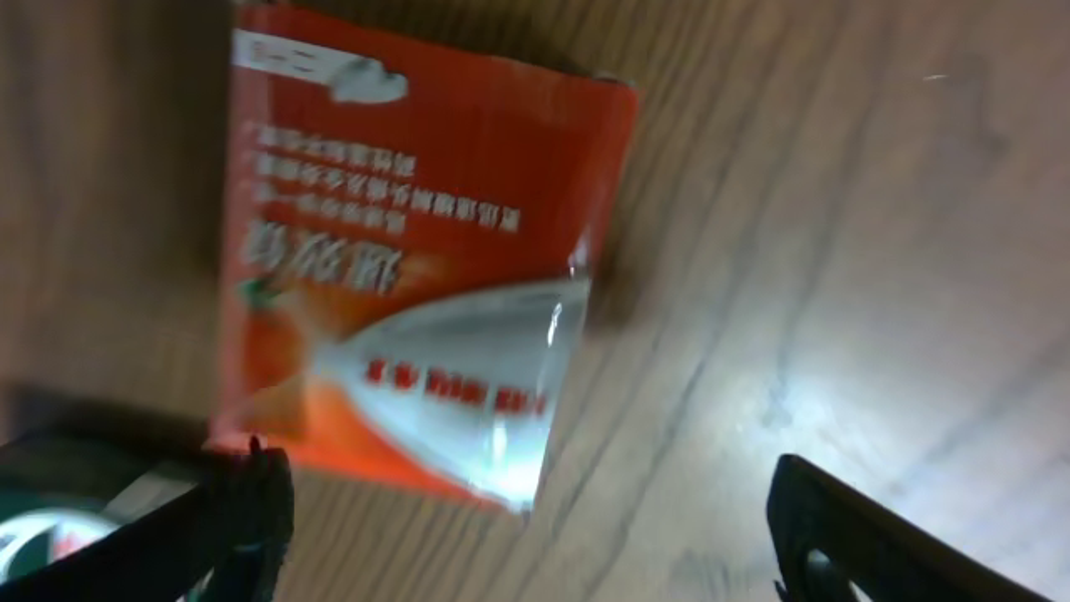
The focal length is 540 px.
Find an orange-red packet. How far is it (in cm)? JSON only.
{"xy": [418, 251], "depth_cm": 9.3}
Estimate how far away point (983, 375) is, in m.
0.13
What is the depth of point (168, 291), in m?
0.13
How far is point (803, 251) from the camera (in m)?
0.12
